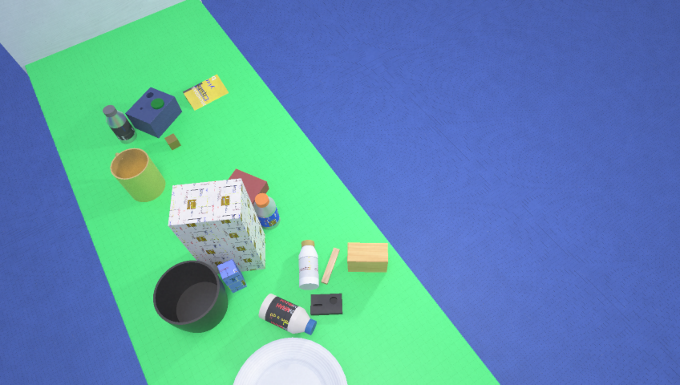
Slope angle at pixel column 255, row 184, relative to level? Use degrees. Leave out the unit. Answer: 0
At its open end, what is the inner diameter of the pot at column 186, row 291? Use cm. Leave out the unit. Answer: 12.2
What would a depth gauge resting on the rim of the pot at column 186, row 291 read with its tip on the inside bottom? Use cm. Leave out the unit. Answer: 9.5
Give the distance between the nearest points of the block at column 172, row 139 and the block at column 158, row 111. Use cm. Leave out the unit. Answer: 3.6
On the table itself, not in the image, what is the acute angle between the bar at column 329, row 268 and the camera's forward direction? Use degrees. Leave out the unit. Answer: 22
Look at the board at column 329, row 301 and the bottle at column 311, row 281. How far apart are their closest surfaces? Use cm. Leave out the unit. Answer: 1.4
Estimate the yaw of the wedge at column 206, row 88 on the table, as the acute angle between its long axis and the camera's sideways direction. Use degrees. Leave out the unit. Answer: 36
